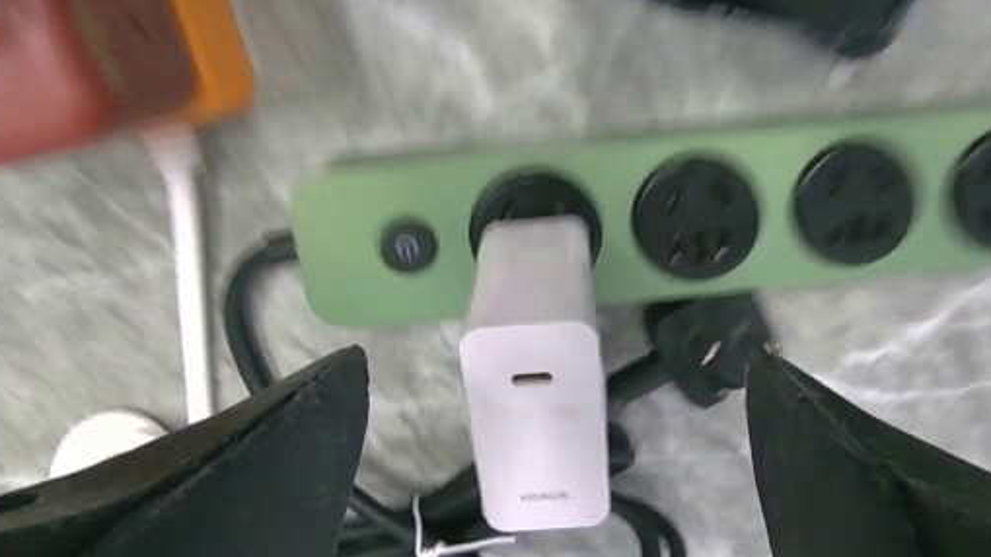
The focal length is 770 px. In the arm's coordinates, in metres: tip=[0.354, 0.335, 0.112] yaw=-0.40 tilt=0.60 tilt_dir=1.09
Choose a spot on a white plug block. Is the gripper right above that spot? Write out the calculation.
White plug block: pixel (532, 361)
Spot straight below the gripper: (551, 352)
Gap right in the picture ≈ -0.005 m
Gap up in the picture ≈ -0.002 m
Picture right, in the arm's axes = (cos(yaw), sin(yaw)) = (cos(-0.40), sin(-0.40)) = (0.921, -0.389)
Picture up, in the arm's axes = (-sin(yaw), cos(yaw)) = (0.389, 0.921)
Move = gap right * picture right + gap up * picture up = -0.005 * (0.921, -0.389) + (-0.002) * (0.389, 0.921) = (-0.005, 0.000) m
Target = tip + move = (0.354, 0.335) + (-0.005, 0.000) = (0.349, 0.335) m
Distance to move = sqrt((-0.005)^2 + 0.000^2) = 0.005 m
Lined up (within 0.02 m)? 0.005 < 0.02, so yes
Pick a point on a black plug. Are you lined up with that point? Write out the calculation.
Black plug: pixel (705, 341)
Spot straight below the gripper: (551, 352)
Gap right in the picture ≈ 0.045 m
Gap up in the picture ≈ -0.021 m
Picture right, in the arm's axes = (cos(yaw), sin(yaw)) = (cos(-0.40), sin(-0.40)) = (0.921, -0.389)
Picture up, in the arm's axes = (-sin(yaw), cos(yaw)) = (0.389, 0.921)
Move = gap right * picture right + gap up * picture up = 0.045 * (0.921, -0.389) + (-0.021) * (0.389, 0.921) = (0.033, -0.037) m
Target = tip + move = (0.354, 0.335) + (0.033, -0.037) = (0.387, 0.298) m
Distance to move = sqrt(0.033^2 + (-0.037)^2) = 0.050 m
Lined up (within 0.02 m)? 0.050 >= 0.02, so no
